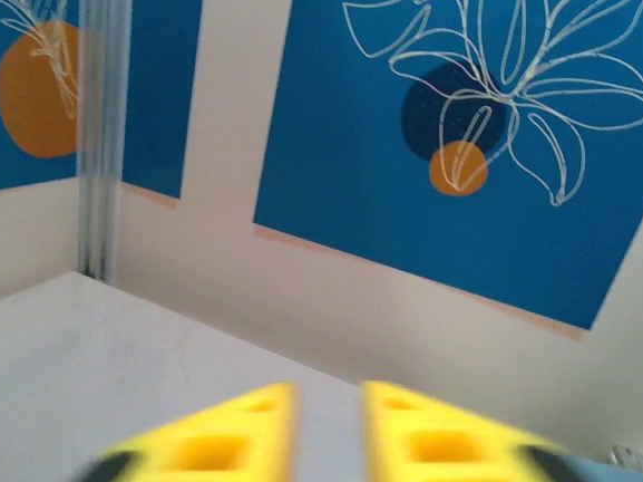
From the lens, the spot at pixel (292, 376) is about 19.6 inches away.
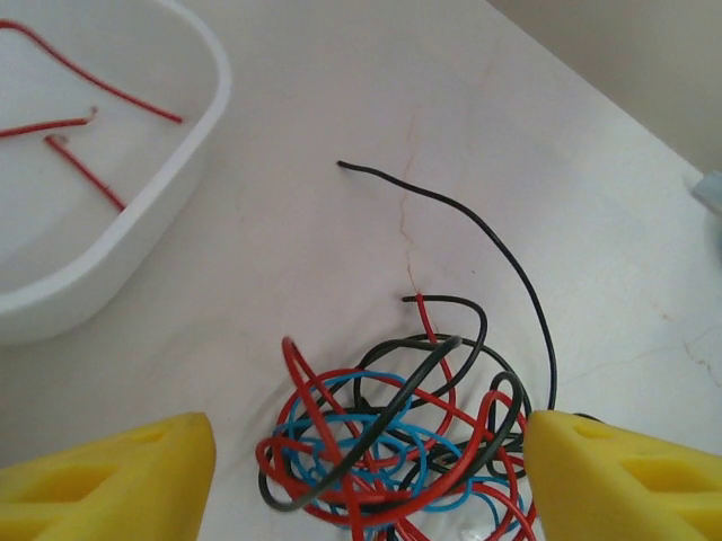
From the lens, the spot at pixel (623, 248) is about 12.5 inches away.
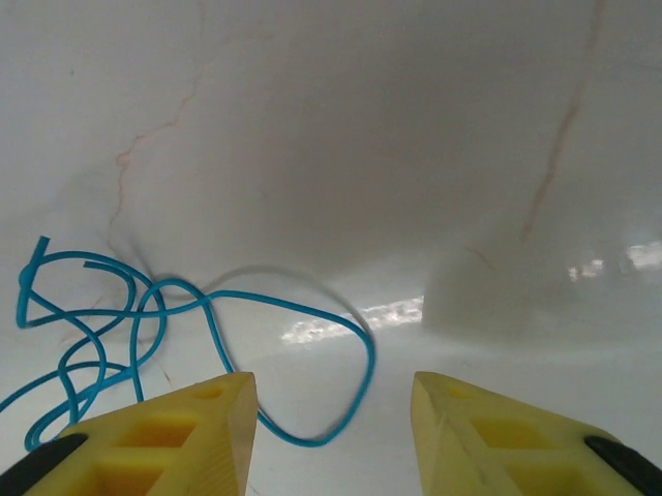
From the lens, the spot at pixel (615, 379) is about 3.8 inches away.
